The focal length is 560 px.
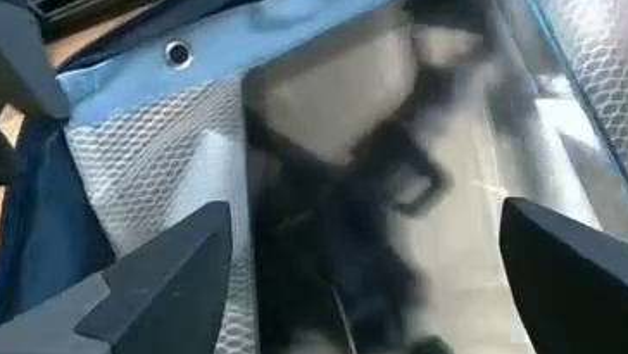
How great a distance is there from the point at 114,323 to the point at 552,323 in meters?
0.07

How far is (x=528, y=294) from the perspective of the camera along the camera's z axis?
0.315 feet

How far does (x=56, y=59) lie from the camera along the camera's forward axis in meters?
0.49

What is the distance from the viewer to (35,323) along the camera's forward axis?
0.204ft

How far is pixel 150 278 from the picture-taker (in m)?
0.07

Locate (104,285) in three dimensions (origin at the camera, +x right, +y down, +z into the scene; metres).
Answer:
(-0.026, 0.013, 0.071)

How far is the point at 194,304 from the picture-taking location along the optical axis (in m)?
0.08

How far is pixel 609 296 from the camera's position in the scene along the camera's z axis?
0.242ft

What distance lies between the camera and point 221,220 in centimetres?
9.6

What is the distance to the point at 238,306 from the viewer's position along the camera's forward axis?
176mm

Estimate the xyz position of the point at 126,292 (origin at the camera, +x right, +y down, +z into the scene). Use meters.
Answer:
(-0.023, 0.014, 0.069)

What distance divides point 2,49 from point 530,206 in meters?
0.12

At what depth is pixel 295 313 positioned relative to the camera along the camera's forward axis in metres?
0.17

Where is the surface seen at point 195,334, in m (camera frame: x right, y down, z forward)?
(-0.017, 0.023, 0.085)
